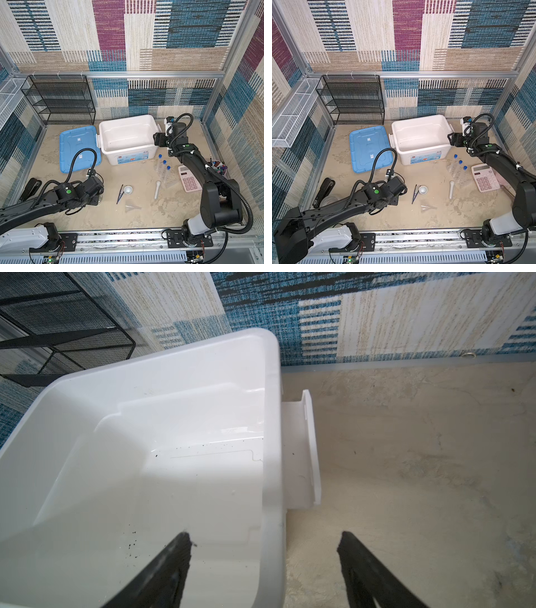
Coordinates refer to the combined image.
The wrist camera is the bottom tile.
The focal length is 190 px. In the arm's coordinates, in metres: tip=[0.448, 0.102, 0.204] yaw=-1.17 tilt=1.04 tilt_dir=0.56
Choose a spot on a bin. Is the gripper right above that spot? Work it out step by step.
Bin: pixel (272, 417)
Where the gripper would land: (269, 547)
Gap right in the picture ≈ 0.005 m
Gap up in the picture ≈ 0.079 m
Picture right, in the arm's axes = (cos(yaw), sin(yaw)) = (cos(-1.17), sin(-1.17)) = (0.390, -0.921)
Picture up, in the arm's axes = (-sin(yaw), cos(yaw)) = (0.921, 0.390)
Move = gap right × picture right + gap up × picture up = 0.005 × (0.390, -0.921) + 0.079 × (0.921, 0.390) = (0.075, 0.026) m
New position = tip + move = (0.448, 0.102) + (0.075, 0.026) = (0.523, 0.128) m
Length of the move = √(0.075² + 0.026²) = 0.079 m
Lined up (within 0.02 m)? 0.079 ≥ 0.02, so no
